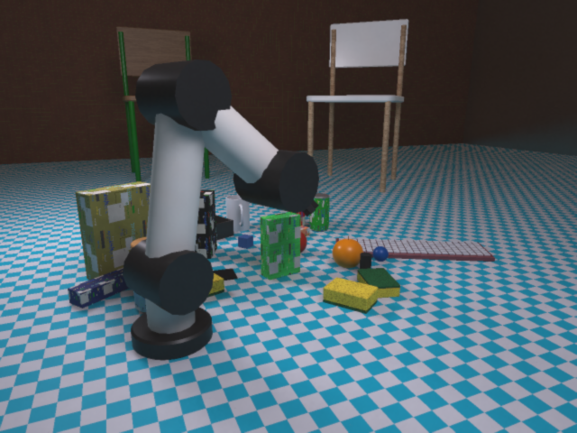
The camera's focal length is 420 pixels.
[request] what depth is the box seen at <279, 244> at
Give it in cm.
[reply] 101.9
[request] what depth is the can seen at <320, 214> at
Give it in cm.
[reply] 139.4
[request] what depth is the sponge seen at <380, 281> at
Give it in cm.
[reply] 94.7
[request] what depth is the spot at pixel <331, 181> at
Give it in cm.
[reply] 232.6
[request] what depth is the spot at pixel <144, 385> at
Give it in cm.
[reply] 64.2
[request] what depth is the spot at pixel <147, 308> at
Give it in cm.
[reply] 72.9
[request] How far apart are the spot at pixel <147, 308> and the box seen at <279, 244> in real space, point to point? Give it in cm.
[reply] 37.9
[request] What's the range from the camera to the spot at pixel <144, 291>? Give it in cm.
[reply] 69.7
